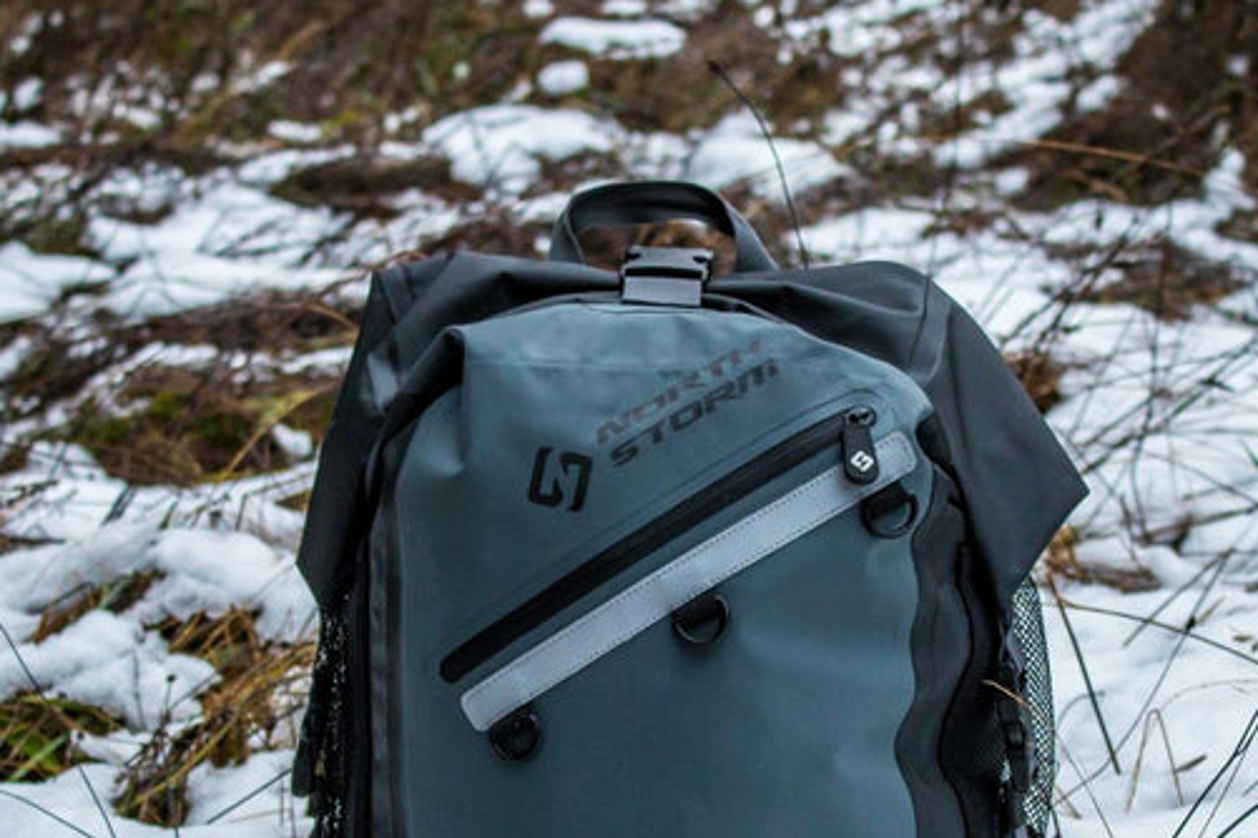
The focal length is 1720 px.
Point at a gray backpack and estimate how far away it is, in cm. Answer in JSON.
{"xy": [681, 746], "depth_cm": 82.4}
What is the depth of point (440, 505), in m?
0.852
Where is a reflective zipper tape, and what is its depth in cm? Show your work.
Pixel: (674, 585)
Edge pixels: (463, 713), (915, 442)
Apparent size = √((915 - 463)² + (713 - 442)²) = 527 px
Real size ≈ 25.6 cm
Depth = focal length · real size / apparent size = 1720 · 25.6 / 527 = 83.6 cm
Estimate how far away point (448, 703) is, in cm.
85.6
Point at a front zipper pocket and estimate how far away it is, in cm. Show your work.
Pixel: (679, 575)
Edge pixels: (463, 698), (905, 432)
Apparent size = √((905 - 463)² + (698 - 432)²) = 516 px
Real size ≈ 25.1 cm
Depth = focal length · real size / apparent size = 1720 · 25.1 / 516 = 83.7 cm
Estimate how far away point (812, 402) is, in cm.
85.8
